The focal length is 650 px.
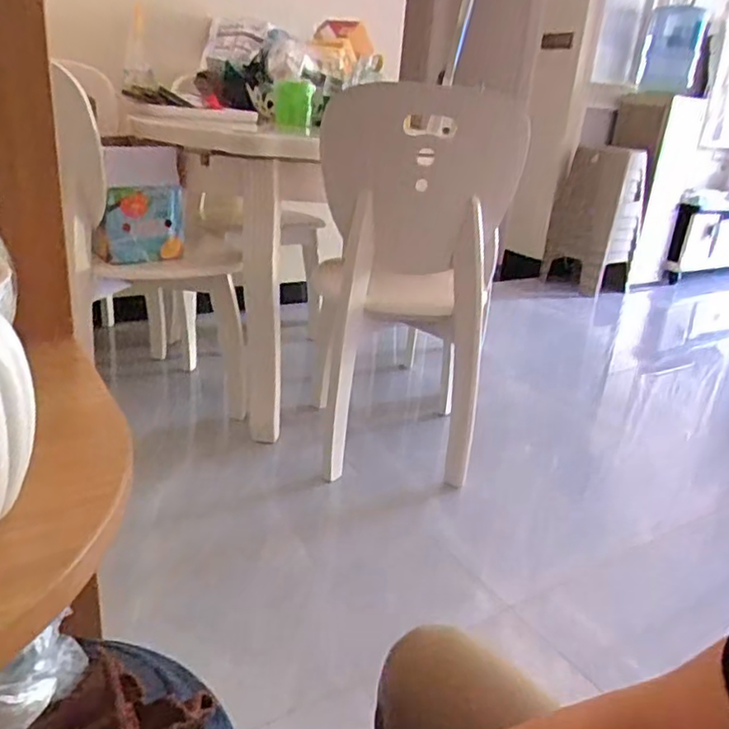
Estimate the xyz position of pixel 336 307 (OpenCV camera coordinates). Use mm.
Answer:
(-68, -141, 1600)

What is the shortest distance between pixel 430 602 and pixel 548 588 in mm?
251

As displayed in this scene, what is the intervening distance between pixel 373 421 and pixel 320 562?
621 mm

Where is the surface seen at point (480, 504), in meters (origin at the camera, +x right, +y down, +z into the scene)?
(0.273, 0.330, 1.530)

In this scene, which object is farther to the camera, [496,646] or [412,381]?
[412,381]

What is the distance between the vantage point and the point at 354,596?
120.0cm

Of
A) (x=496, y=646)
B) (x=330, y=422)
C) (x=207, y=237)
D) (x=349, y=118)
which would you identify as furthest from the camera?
(x=207, y=237)

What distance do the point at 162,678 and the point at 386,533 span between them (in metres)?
1.007

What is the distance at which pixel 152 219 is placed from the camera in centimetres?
156.2

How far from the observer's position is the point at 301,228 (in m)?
2.376

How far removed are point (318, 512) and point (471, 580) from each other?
1.168 feet

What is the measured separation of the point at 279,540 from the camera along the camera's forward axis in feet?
4.278

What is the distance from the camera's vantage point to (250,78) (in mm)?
1990

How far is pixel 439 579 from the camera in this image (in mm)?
1276

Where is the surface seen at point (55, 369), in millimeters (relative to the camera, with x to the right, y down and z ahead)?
(-204, 4, 429)

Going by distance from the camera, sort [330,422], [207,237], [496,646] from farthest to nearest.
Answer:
[207,237]
[330,422]
[496,646]

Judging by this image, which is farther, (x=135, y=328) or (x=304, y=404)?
(x=135, y=328)

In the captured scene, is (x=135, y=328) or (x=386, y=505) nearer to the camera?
(x=386, y=505)

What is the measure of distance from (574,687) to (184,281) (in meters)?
1.212

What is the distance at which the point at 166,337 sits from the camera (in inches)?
90.15

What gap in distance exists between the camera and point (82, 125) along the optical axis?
139.7 cm

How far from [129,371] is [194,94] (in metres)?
1.041

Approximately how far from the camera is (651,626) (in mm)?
1186
